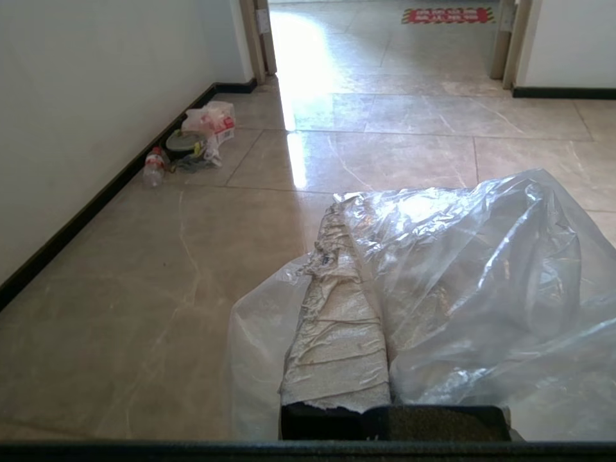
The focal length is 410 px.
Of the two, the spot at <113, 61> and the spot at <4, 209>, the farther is the spot at <113, 61>.
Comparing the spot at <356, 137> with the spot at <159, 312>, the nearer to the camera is the spot at <159, 312>.
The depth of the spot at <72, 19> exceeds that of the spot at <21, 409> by 0.364 metres.
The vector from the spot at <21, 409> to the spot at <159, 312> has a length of 0.309 metres.
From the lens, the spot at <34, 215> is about 1.153 metres away.
